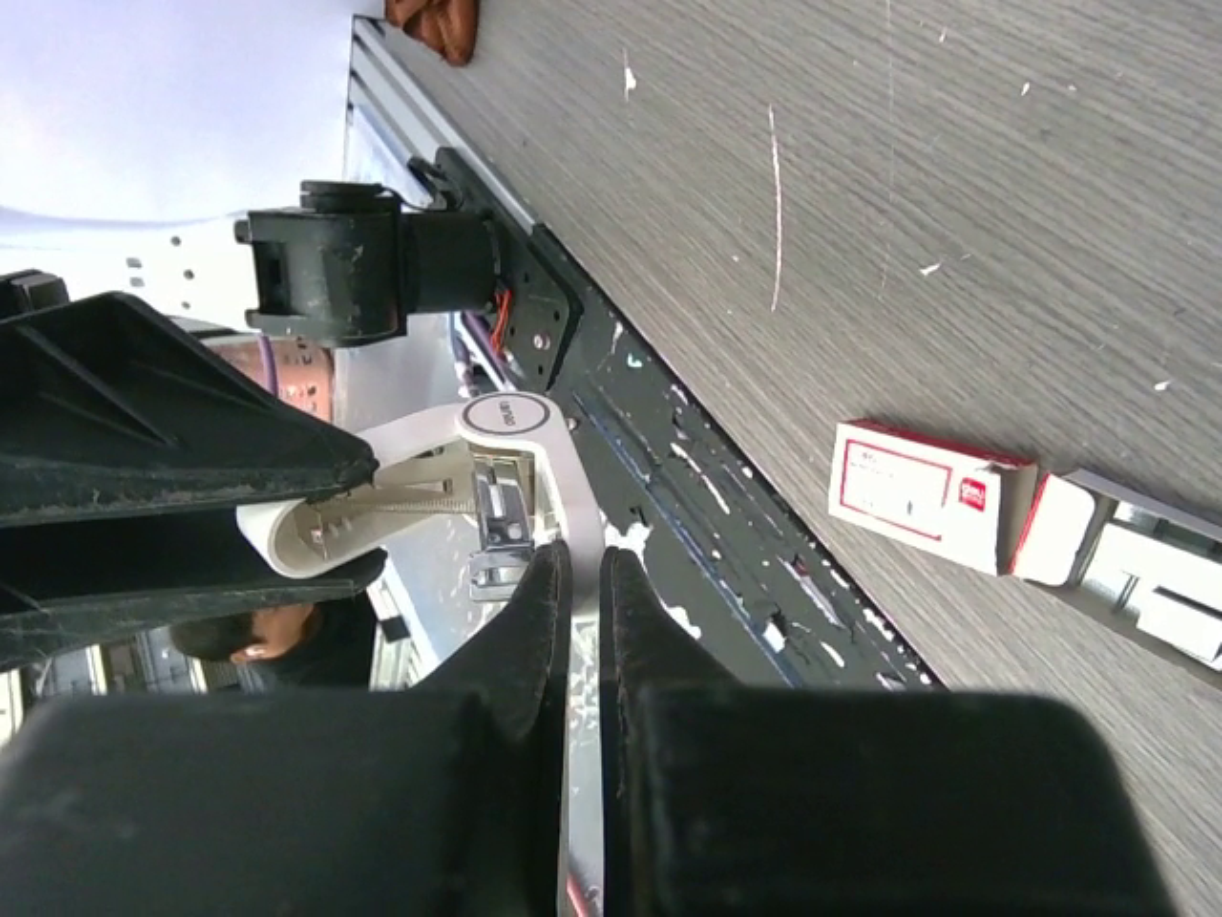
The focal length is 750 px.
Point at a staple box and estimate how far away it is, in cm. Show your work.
Position in the image: (948, 497)
Edge pixels: (832, 474), (1025, 520)
Span in the image = √((1025 − 832)² + (520 − 474)²) = 198 px
Real span ≈ 6.9 cm
Distance from the camera = focal length × real span ÷ span in the image = 750 × 6.9 ÷ 198 = 26.1 cm
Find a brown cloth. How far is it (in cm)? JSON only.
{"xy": [455, 42], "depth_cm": 47.6}
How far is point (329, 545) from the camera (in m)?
0.162
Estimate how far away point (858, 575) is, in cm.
30.2
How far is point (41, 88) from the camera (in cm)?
55.0
